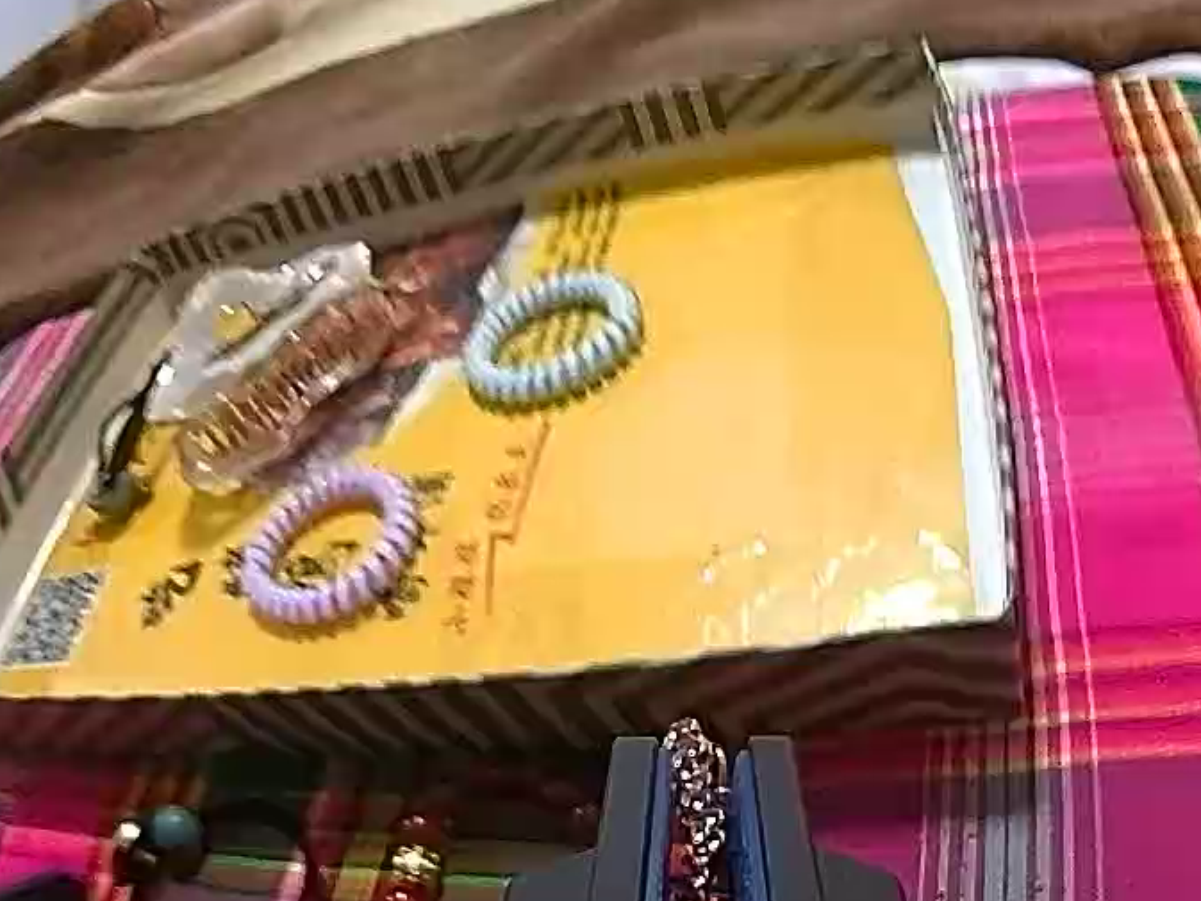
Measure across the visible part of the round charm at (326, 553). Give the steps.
Physical size: about 5.4 cm
Endpoints: (262, 618), (402, 478)
Size in pixels = sqrt((402 - 262)^2 + (618 - 478)^2) = 198 px
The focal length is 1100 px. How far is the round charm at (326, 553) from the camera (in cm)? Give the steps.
Depth = focal length * physical size / size in pixels = 1100 * 5.4 / 198 = 30.0 cm
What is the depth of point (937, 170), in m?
0.34
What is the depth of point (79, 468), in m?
0.37
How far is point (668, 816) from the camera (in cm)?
10.5
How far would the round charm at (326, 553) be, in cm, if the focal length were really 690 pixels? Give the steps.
Depth = focal length * physical size / size in pixels = 690 * 5.4 / 198 = 18.8 cm
